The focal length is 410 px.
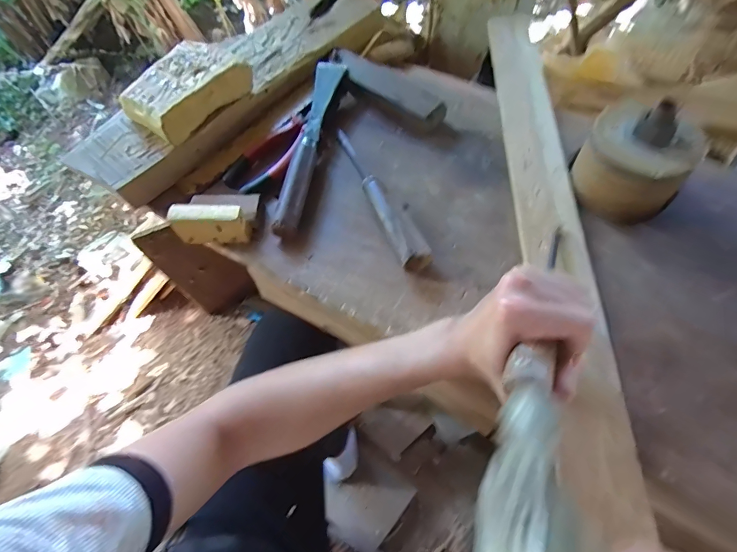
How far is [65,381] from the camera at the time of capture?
4.778 feet

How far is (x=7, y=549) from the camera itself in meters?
0.226

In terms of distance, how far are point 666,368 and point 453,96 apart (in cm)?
40.8

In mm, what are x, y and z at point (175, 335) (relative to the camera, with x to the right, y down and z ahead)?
(-632, 194, 1353)

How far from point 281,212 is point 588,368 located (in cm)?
33.8

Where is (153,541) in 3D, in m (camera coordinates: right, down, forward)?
(-0.157, 0.195, 0.302)

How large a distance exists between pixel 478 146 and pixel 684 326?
290 mm

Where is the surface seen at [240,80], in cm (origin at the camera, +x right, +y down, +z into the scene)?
(-16.0, -24.4, 51.4)

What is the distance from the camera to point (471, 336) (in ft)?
1.063

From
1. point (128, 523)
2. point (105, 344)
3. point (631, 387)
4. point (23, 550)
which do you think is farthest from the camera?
point (105, 344)

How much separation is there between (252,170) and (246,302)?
33.67 inches

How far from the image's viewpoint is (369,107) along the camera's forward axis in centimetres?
54.8

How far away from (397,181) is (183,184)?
27.4 cm

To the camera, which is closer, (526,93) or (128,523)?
(128,523)

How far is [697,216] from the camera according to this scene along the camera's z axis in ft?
1.396

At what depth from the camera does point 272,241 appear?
0.462m

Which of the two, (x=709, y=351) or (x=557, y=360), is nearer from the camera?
(x=557, y=360)

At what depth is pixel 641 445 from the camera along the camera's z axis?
13.41 inches

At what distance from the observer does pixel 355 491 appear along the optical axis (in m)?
0.971

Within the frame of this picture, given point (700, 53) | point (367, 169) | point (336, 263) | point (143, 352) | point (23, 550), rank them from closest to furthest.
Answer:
1. point (23, 550)
2. point (336, 263)
3. point (367, 169)
4. point (143, 352)
5. point (700, 53)

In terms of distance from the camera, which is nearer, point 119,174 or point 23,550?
point 23,550

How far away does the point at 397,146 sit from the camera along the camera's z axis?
0.521 metres

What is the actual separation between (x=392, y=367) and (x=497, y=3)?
0.644 m
